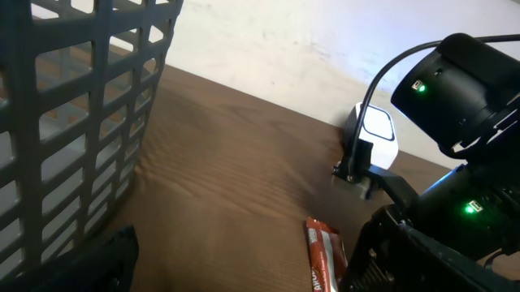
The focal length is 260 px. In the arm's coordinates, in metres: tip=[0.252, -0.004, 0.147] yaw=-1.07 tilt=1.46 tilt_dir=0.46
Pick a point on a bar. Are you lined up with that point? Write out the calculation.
Bar: at (326, 255)
Where the gripper would land if it went straight down: below the picture
Gap right in the picture: about 0.129 m
Gap up in the picture: about 0.115 m
Picture right, in the arm's axes = (cos(yaw), sin(yaw)) = (cos(-1.07), sin(-1.07)) = (0.480, -0.877)
Picture up, in the arm's axes = (-sin(yaw), cos(yaw)) = (0.877, 0.480)
Move = gap right * picture right + gap up * picture up = 0.129 * (0.480, -0.877) + 0.115 * (0.877, 0.480) = (0.163, -0.058) m
New position = tip + move = (0.252, -0.004) + (0.163, -0.058) = (0.415, -0.062) m
Distance to move = sqrt(0.163^2 + (-0.058)^2) = 0.173 m
Lined up (within 0.02 m)? 0.173 >= 0.02, so no
